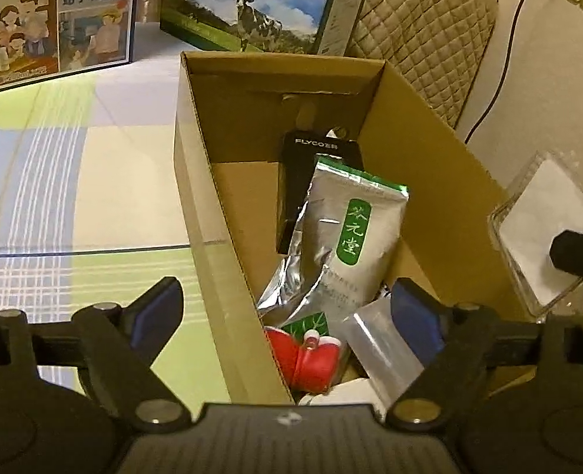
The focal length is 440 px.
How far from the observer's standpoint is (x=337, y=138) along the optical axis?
48.8 cm

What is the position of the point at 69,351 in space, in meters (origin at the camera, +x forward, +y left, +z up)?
(0.089, 0.050, -0.027)

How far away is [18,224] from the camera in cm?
34.6

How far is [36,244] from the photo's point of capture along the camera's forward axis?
1.118 ft

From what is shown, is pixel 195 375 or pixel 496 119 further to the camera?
pixel 496 119

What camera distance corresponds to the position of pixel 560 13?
25.31 inches

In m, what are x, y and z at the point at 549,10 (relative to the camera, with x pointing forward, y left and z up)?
(0.663, -0.508, 0.421)

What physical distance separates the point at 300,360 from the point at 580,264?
0.573 ft

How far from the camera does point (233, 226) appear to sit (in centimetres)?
40.8

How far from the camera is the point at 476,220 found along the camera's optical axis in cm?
34.6

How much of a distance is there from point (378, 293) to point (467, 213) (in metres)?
0.103

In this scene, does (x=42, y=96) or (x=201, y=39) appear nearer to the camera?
(x=42, y=96)

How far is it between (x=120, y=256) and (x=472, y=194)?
0.301 m

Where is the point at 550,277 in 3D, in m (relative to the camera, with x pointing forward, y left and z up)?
(0.193, -0.129, -0.024)

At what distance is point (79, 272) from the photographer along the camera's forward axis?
1.104 feet

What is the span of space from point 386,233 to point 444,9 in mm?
617

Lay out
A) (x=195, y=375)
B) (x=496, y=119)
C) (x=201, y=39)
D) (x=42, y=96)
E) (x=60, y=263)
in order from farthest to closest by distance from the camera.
(x=496, y=119) > (x=201, y=39) > (x=42, y=96) > (x=60, y=263) > (x=195, y=375)

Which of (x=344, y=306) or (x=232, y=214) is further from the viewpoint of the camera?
(x=232, y=214)

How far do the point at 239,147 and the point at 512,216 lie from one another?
0.301 m

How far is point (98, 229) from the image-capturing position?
369 mm

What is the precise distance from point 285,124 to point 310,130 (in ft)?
0.102

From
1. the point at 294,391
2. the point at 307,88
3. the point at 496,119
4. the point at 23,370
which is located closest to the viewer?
the point at 23,370

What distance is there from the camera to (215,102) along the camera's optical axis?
395mm
